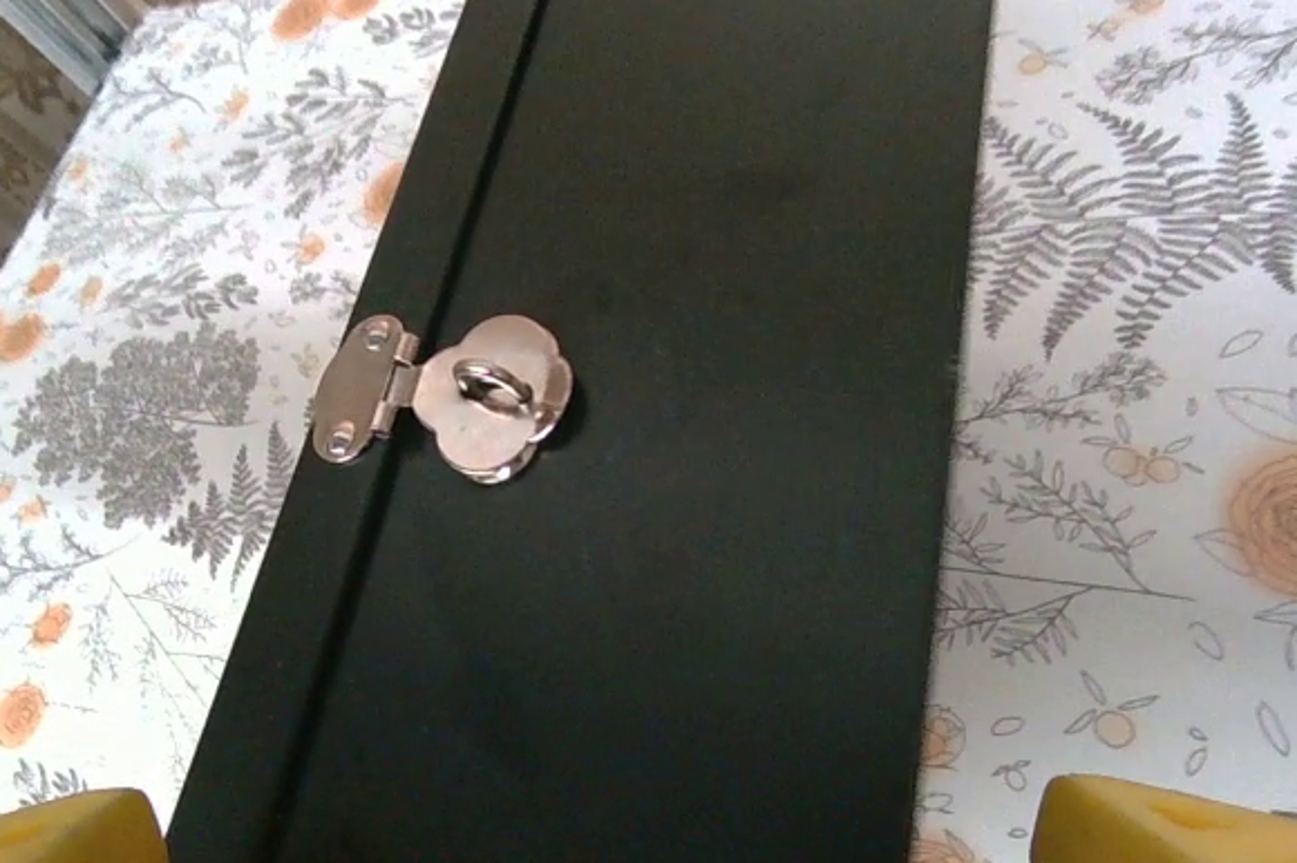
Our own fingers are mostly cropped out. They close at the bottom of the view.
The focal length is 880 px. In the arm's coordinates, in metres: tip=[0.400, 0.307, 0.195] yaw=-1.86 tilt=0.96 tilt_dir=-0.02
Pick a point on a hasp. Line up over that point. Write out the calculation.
Hasp: pixel (452, 394)
Spot straight below the gripper: (599, 823)
Error right in the image ≈ -0.015 m
Error up in the image ≈ 0.053 m
Image right, in the arm's axes = (cos(yaw), sin(yaw)) = (cos(-1.86), sin(-1.86)) = (-0.285, -0.958)
Image up, in the arm's axes = (-sin(yaw), cos(yaw)) = (0.958, -0.285)
Move = error right * image right + error up * image up = -0.015 * (-0.285, -0.958) + 0.053 * (0.958, -0.285) = (0.055, -0.001) m
Goal = tip + move = (0.400, 0.307) + (0.055, -0.001) = (0.455, 0.306) m
Length of the move = sqrt(0.055^2 + (-0.001)^2) = 0.055 m
Lined up before the move (within 0.02 m)? 0.055 >= 0.02, so no
